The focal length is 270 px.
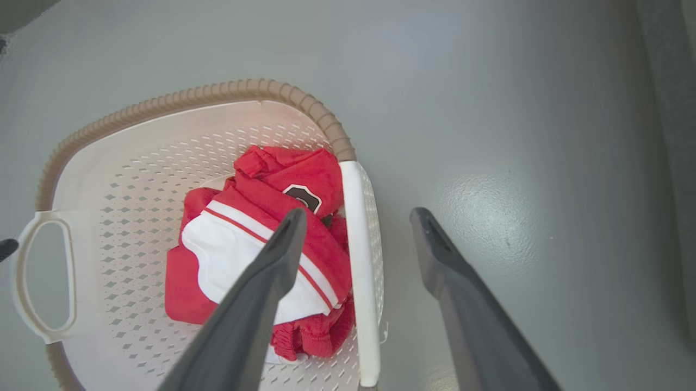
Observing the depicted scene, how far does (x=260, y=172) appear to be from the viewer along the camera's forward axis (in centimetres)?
22.4

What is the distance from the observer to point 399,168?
0.245 metres

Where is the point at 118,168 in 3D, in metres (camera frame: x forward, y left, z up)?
(0.226, 0.199, 0.023)

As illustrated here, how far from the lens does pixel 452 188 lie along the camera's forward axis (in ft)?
0.773

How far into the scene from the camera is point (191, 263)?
0.242 m

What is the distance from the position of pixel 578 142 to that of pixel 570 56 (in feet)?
0.236

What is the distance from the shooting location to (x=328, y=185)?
0.207 meters

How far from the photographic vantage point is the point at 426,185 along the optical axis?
0.787ft

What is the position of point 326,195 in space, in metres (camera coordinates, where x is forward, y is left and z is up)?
(0.209, 0.016, -0.001)

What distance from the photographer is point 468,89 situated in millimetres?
234

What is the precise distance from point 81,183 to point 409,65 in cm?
30.4

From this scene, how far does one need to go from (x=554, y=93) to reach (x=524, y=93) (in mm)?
23

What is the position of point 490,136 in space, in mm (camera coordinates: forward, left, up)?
(230, -125, 50)

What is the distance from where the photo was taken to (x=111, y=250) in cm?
24.3

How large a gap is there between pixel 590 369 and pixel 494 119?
0.220 m

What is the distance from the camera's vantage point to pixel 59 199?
0.206 meters

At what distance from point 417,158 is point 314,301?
0.150 metres

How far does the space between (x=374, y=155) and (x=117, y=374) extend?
287 mm
